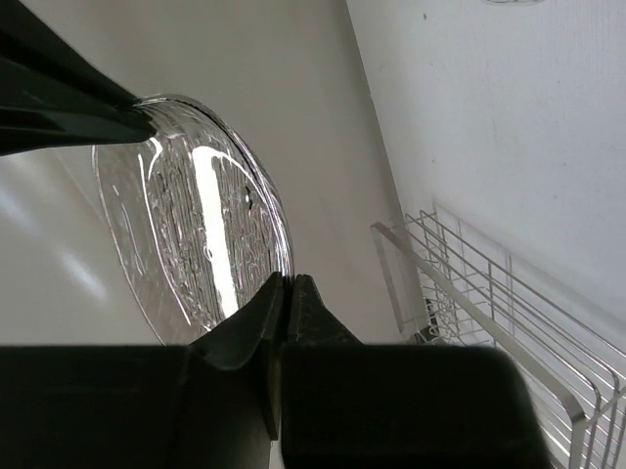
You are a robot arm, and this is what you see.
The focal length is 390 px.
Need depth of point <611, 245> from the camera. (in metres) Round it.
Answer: 0.34 metres
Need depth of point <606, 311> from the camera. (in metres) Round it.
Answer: 0.38 metres
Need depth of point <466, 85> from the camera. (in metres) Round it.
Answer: 0.44 metres
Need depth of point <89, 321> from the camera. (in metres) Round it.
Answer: 0.73 metres
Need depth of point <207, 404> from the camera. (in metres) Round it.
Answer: 0.04 metres
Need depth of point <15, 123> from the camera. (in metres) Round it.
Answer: 0.14 metres
